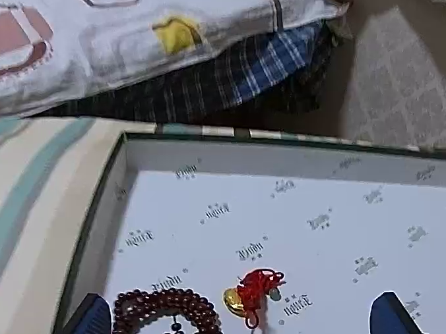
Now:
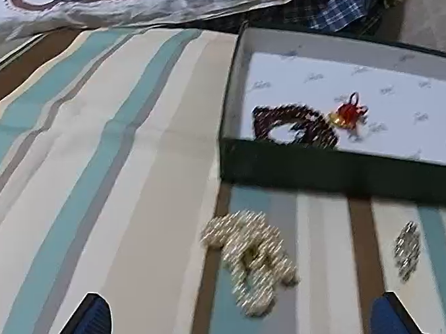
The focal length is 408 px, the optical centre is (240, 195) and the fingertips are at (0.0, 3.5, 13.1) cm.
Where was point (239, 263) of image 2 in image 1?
out of view
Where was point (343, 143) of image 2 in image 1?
out of view
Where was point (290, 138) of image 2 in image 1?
out of view
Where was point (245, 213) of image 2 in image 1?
out of view
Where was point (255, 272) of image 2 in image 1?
out of view
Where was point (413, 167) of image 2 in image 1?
out of view
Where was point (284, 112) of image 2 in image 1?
[157, 303]
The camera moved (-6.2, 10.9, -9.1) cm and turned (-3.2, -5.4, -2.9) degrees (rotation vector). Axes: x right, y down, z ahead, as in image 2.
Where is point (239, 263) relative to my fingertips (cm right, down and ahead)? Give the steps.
Match in image 1: out of view, so can't triangulate
Depth by eye ~ 20.2 cm
Right of the camera = (x - centre x) * depth / focal length = (239 - 240) * 20.2 / 408 = 0.0 cm
Down from the camera = (y - centre y) * depth / focal length = (263 - 195) * 20.2 / 408 = 3.4 cm
Offset = (right, down, depth) - fingertips = (0.0, 3.4, 20.2) - (0.0, 3.5, 13.1) = (0.0, -0.1, 7.1) cm
Is that point where the fingertips would close? no
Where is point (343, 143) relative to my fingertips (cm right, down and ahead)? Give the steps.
Match in image 1: out of view, so can't triangulate
Depth by eye ~ 30.3 cm
Right of the camera ~ 7.9 cm
Down from the camera ~ -3.9 cm
Offset = (right, down, depth) - fingertips = (7.9, -3.9, 30.3) - (0.0, 3.5, 13.1) = (7.9, -7.4, 17.2) cm
Is that point where the fingertips would close? no
